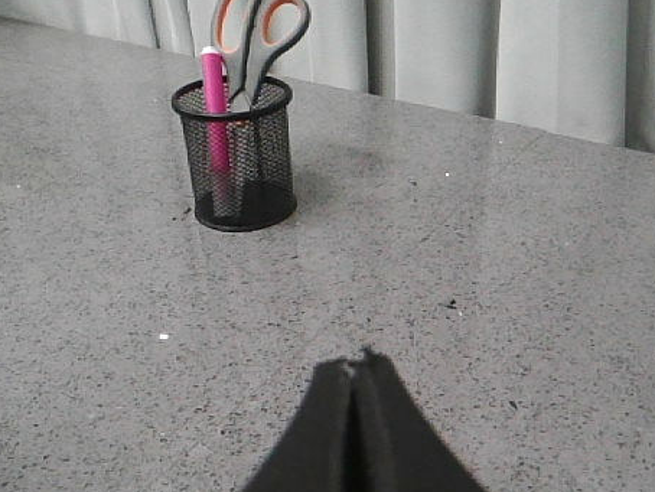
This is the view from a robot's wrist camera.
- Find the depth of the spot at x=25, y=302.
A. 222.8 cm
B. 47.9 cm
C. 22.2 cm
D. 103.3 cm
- B
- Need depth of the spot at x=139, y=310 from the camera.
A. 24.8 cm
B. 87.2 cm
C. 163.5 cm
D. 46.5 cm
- D
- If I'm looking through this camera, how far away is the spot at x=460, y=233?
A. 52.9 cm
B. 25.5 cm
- A
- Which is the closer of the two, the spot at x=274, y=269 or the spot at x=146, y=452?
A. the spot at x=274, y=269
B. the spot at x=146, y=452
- B
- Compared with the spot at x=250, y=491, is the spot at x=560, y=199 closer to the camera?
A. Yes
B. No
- B
